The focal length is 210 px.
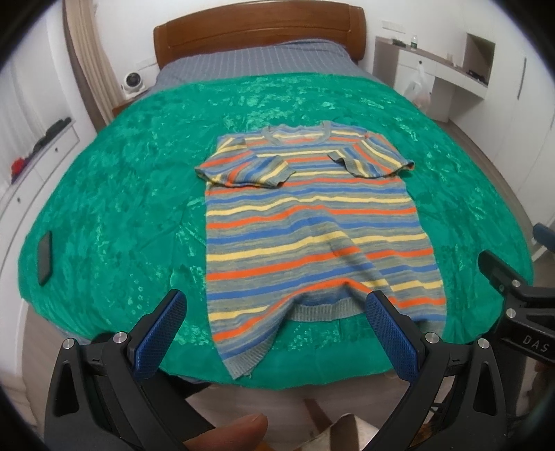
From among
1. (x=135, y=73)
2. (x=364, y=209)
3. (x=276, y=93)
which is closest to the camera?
(x=364, y=209)

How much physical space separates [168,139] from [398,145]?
2.050ft

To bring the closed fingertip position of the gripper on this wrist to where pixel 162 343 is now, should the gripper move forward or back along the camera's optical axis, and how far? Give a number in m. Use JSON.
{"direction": "back", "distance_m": 0.051}

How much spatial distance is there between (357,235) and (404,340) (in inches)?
9.56

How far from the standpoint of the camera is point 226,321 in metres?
0.249

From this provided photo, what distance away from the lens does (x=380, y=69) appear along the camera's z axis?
1.342 metres

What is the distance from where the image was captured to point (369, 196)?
34.4 cm

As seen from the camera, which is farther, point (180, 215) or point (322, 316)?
point (180, 215)

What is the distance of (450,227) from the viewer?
0.975 ft

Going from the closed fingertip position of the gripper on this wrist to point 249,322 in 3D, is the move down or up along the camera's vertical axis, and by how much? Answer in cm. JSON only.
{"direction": "down", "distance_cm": 7.7}

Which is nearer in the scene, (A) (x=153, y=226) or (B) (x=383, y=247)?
(B) (x=383, y=247)

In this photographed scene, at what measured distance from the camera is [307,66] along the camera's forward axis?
1.011m

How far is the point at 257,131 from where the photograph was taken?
19.53 inches

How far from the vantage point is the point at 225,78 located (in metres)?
0.978

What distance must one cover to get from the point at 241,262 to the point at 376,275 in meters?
0.180

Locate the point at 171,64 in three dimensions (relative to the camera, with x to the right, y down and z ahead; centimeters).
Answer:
(-84.7, -135.7, 119.9)

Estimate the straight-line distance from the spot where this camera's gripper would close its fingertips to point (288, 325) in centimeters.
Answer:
14.9

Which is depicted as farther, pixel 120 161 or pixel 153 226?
pixel 120 161

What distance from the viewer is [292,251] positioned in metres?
0.290

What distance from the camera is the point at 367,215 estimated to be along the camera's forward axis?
31.9cm

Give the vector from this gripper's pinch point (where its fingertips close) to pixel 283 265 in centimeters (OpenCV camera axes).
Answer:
(1.1, 1.2, 14.9)

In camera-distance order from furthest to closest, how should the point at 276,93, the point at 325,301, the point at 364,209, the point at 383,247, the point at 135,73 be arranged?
the point at 135,73, the point at 276,93, the point at 364,209, the point at 383,247, the point at 325,301

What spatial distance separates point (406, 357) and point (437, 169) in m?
0.523

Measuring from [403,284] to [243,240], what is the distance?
23.5 cm

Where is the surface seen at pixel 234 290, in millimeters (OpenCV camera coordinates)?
(-53, 79, 266)

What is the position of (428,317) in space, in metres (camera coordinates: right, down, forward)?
(0.209, 0.119, 0.218)

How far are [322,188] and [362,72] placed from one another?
3.888ft
